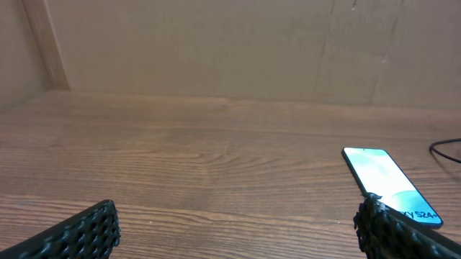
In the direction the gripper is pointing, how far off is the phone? 0.209 meters
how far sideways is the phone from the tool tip right 0.226 meters
